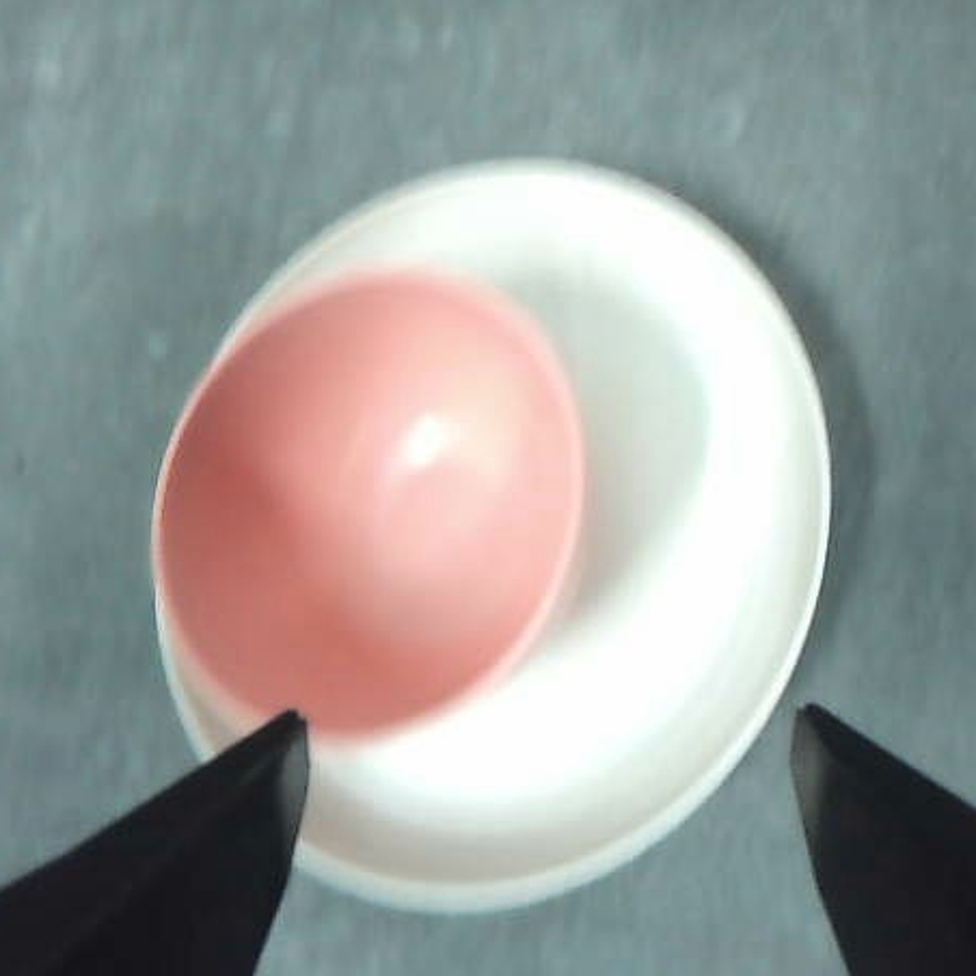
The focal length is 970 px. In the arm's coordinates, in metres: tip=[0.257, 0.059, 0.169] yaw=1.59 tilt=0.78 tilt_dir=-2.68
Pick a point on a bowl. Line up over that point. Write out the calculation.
Bowl: at (372, 504)
Spot straight below the gripper: (764, 789)
Gap right in the picture ≈ -0.113 m
Gap up in the picture ≈ 0.086 m
Picture right, in the arm's axes = (cos(yaw), sin(yaw)) = (cos(1.59), sin(1.59)) = (-0.019, 1.000)
Picture up, in the arm's axes = (-sin(yaw), cos(yaw)) = (-1.000, -0.019)
Move = gap right × picture right + gap up × picture up = -0.113 × (-0.019, 1.000) + 0.086 × (-1.000, -0.019) = (-0.084, -0.115) m
Target = tip + move = (0.257, 0.059) + (-0.084, -0.115) = (0.173, -0.056) m
Distance to move = √((-0.084)² + (-0.115)²) = 0.142 m
Lined up to begin with (within 0.02 m)? 0.142 ≥ 0.02, so no
